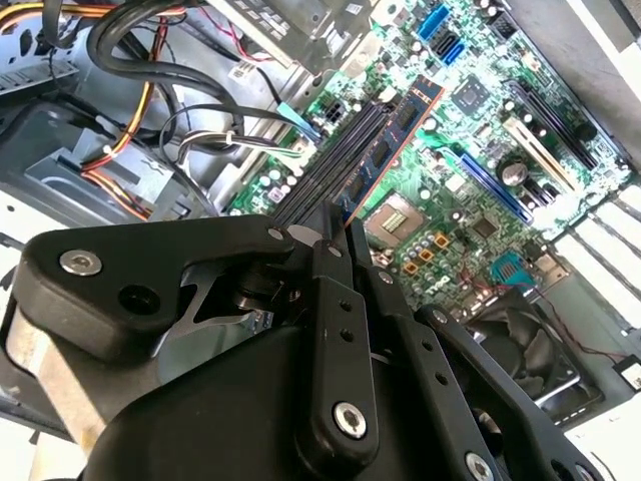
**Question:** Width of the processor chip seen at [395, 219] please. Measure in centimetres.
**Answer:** Best guess: 4 centimetres.

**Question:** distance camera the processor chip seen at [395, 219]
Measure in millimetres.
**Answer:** Its depth is about 343 millimetres.

